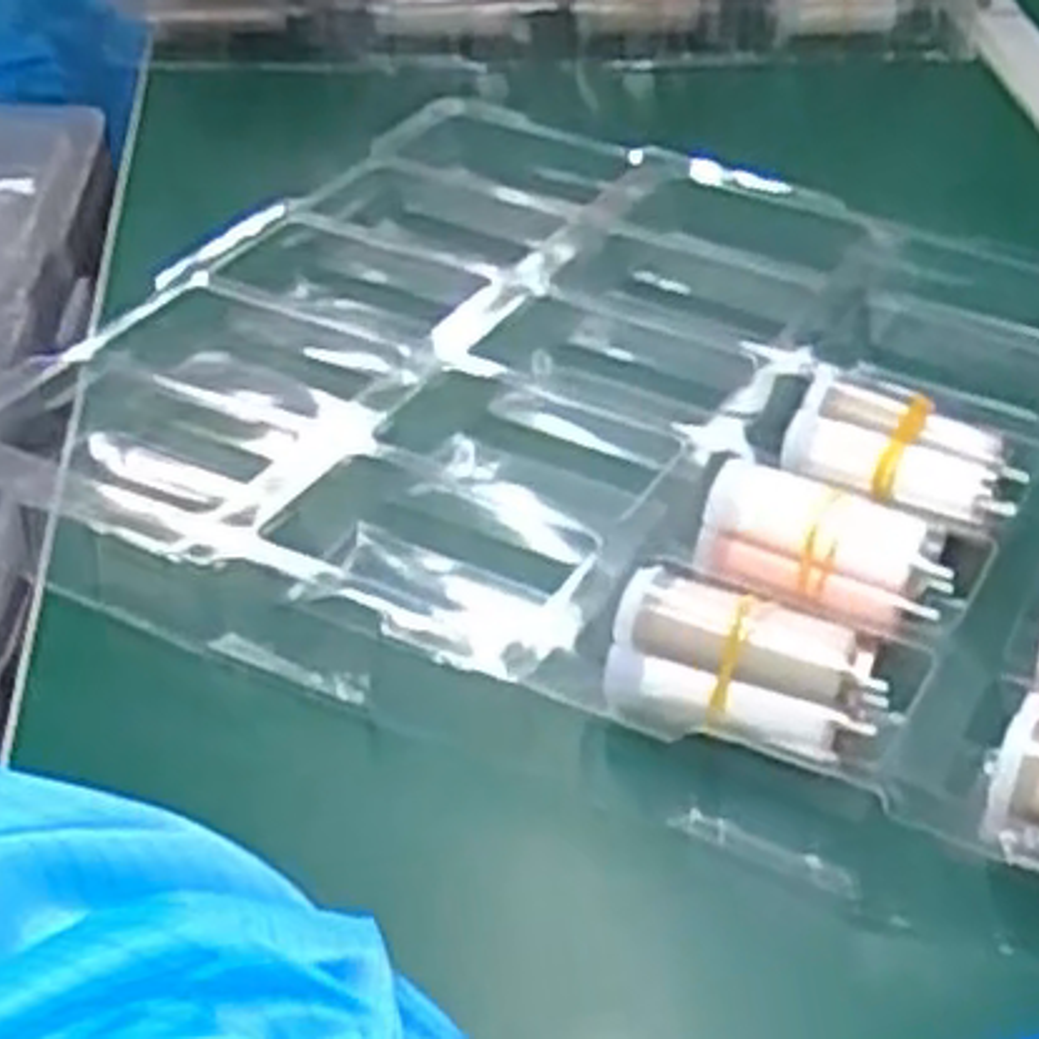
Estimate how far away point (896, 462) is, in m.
0.468
